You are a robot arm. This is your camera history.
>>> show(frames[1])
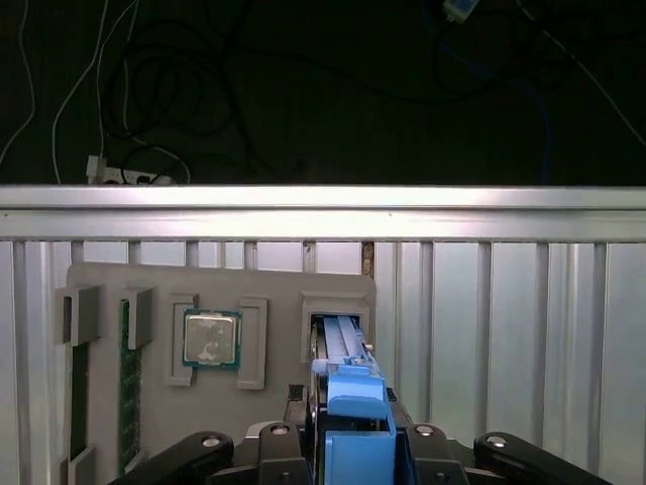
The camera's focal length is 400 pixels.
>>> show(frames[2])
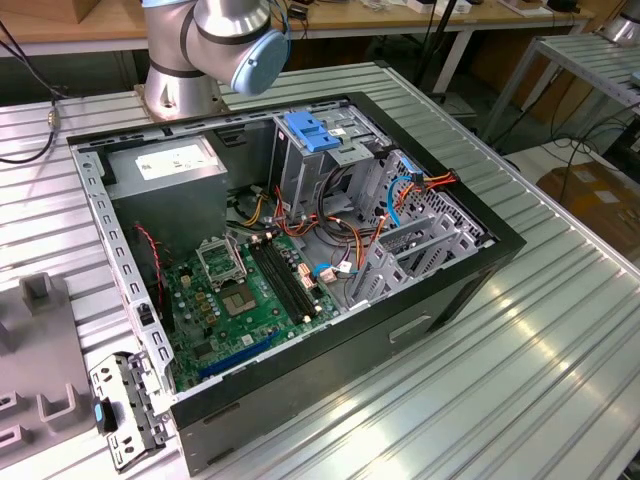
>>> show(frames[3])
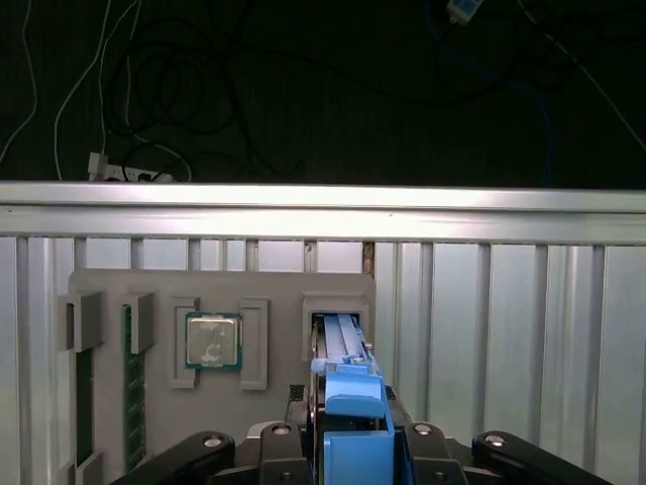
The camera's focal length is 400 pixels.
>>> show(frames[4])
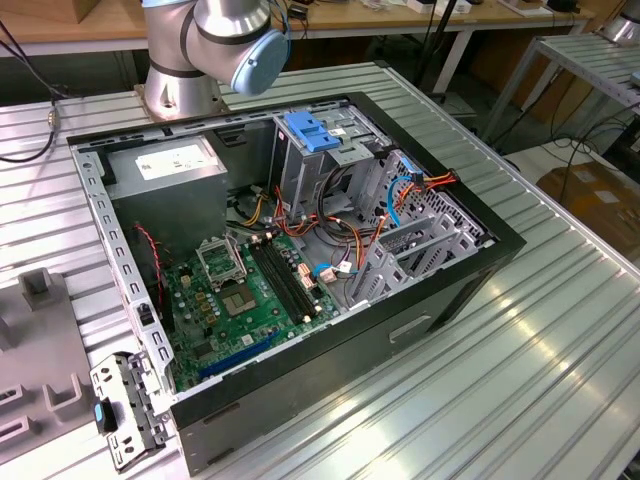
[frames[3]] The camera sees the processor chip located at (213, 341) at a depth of two hundred fifty-seven millimetres.
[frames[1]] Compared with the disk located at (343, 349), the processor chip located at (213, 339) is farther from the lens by eighty-four millimetres.
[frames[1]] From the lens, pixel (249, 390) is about two hundred sixty-nine millimetres away.
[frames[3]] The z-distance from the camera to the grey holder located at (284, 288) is two hundred sixty-seven millimetres.
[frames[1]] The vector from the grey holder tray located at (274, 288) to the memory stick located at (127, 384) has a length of one hundred eleven millimetres.
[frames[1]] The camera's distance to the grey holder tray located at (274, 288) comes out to two hundred sixty-eight millimetres.
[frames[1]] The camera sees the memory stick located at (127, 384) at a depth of two hundred fifty-two millimetres.
